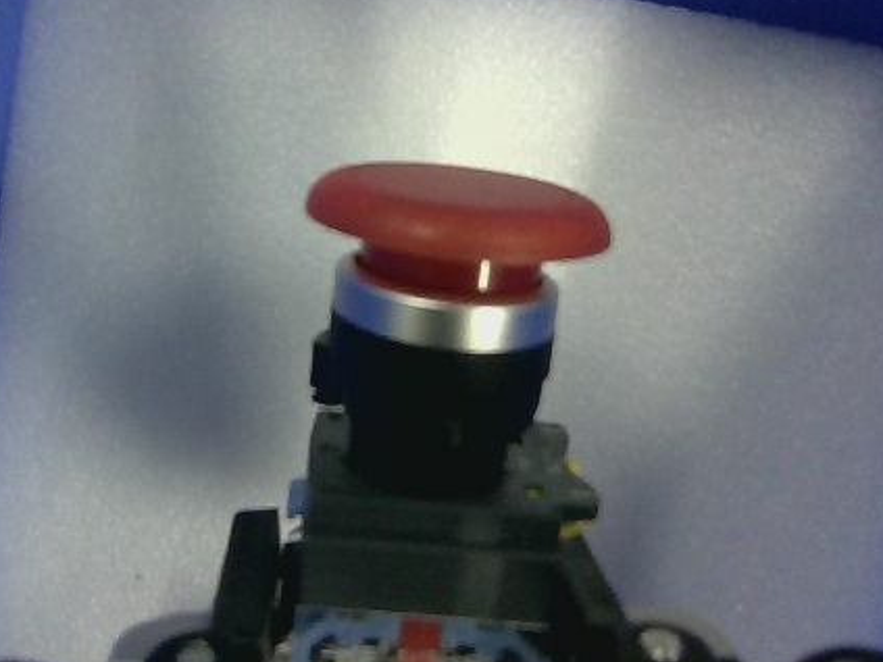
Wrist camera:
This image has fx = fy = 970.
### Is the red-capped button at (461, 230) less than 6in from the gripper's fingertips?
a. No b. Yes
b.

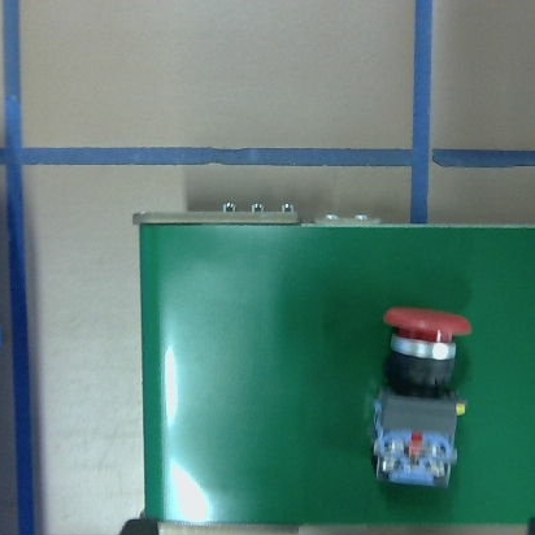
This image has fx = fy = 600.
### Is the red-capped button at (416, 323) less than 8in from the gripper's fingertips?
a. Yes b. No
a.

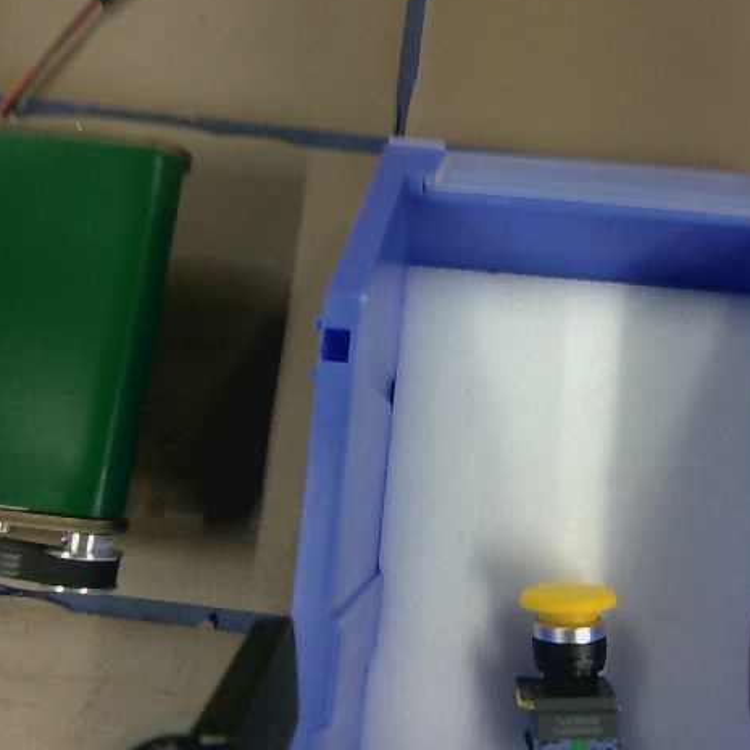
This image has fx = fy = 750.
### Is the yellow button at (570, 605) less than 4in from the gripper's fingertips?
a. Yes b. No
b.

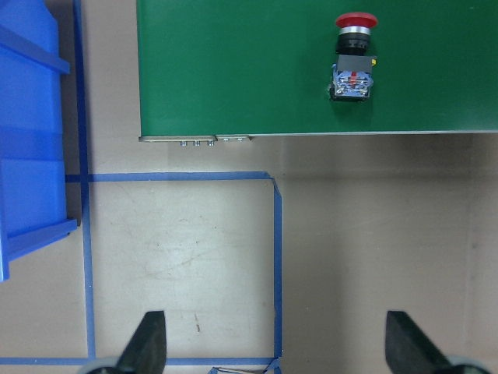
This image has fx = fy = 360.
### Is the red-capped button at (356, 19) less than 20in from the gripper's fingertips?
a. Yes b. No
a.

